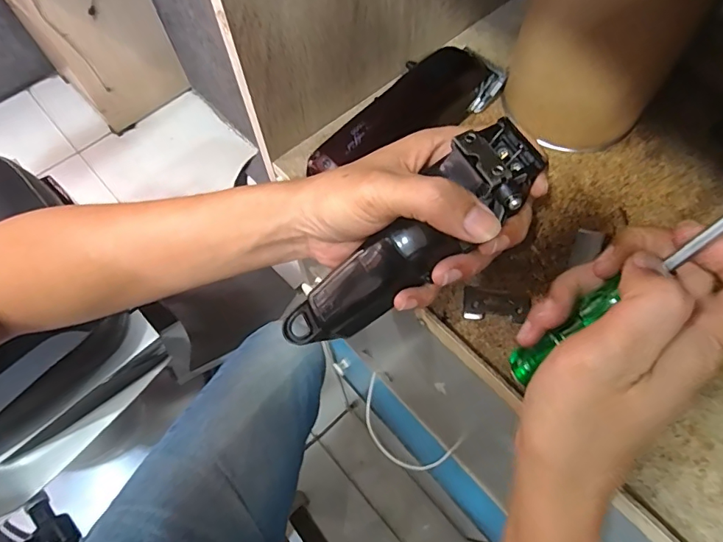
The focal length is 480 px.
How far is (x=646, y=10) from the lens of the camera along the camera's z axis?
0.26 meters

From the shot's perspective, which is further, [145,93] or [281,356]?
[145,93]

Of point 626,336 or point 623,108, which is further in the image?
point 623,108

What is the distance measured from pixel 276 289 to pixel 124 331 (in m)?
0.44

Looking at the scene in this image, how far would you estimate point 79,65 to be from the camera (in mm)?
1339

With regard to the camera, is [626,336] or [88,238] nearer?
[626,336]

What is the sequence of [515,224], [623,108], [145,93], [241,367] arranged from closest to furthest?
[515,224] → [623,108] → [241,367] → [145,93]

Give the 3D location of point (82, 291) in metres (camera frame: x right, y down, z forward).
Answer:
(-0.193, 0.014, 0.333)

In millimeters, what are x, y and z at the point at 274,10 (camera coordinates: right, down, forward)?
(-48, -146, 270)

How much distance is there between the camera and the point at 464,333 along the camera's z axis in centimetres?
30.0

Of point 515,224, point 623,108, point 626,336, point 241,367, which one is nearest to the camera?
point 626,336

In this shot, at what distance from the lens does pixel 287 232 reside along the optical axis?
0.30 m

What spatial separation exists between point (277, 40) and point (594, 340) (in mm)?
239

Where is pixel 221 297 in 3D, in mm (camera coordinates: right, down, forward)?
(-315, 60, 1082)

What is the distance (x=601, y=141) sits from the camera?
35.0cm

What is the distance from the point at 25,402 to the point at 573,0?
2.452ft

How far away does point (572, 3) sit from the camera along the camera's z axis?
0.900 ft

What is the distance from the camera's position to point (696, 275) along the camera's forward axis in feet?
0.72

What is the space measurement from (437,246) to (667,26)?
0.18m

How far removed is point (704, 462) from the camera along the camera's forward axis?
258 mm

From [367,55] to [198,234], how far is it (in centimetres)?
17.8

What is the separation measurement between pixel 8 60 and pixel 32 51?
0.08m

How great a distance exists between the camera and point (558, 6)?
28.3 centimetres
